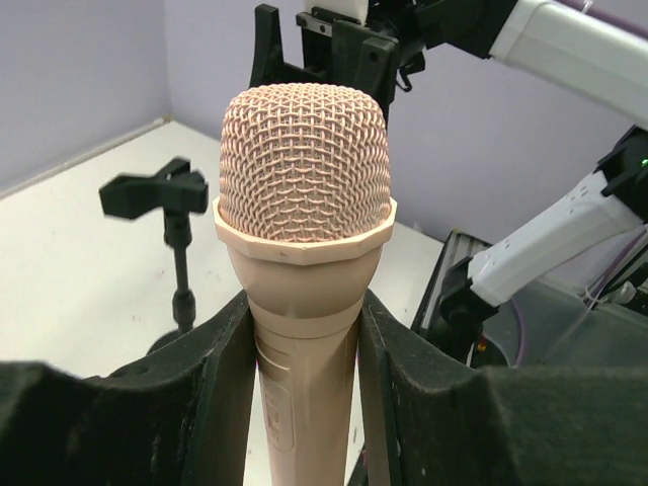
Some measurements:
Operator: Judging from the image, how far is the clip stand seen at (177, 244) from the peach microphone seen at (305, 203)?
A: 6.1 cm
B: 10.4 cm
C: 17.9 cm
D: 30.7 cm
Robot: D
Operator: Find the distance between the point at (541, 64) and the camera.
A: 34.3 cm
B: 50.8 cm
Robot: A
Operator: Estimate the distance from the camera to the point at (335, 443).
A: 8.0 cm
B: 14.5 cm
Robot: B
